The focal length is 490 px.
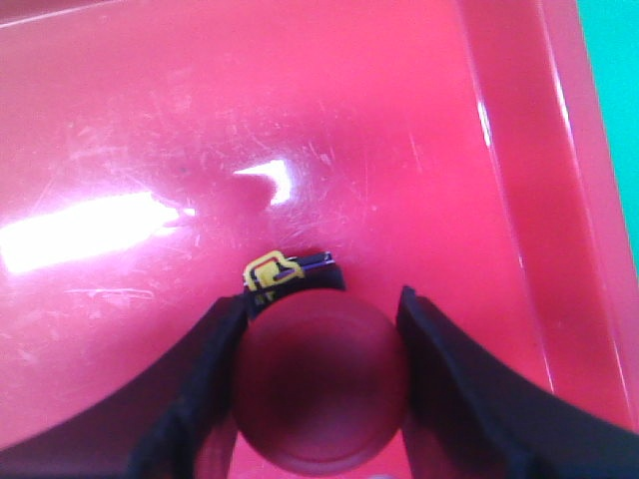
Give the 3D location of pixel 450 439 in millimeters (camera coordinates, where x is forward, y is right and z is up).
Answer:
(83, 22, -37)

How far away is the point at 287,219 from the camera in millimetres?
177

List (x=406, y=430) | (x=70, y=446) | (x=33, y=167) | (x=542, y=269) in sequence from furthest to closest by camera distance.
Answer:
(x=542, y=269)
(x=33, y=167)
(x=406, y=430)
(x=70, y=446)

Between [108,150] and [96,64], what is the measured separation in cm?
2.9

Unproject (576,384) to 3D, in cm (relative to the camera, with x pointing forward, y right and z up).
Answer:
(18.6, 9.6, -6.3)

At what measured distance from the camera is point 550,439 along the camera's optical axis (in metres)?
0.06

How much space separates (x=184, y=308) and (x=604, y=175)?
151 mm

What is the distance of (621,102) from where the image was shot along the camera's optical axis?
198 millimetres

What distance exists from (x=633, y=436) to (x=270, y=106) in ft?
0.47

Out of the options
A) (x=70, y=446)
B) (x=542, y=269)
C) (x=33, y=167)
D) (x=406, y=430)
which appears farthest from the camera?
(x=542, y=269)

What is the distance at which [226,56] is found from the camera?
0.565 feet

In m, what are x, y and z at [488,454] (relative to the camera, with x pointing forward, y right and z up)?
(0.068, 0.023, -0.032)

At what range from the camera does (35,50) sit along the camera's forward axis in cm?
16.1

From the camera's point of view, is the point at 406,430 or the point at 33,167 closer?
the point at 406,430

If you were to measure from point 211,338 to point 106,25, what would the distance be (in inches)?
4.75

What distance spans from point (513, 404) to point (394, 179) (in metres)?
0.12

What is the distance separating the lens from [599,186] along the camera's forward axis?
0.548 feet

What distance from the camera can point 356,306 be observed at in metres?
0.11

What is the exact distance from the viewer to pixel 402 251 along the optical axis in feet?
0.60

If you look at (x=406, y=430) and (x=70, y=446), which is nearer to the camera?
(x=70, y=446)

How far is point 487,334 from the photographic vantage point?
190mm

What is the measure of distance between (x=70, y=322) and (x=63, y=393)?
2.4cm
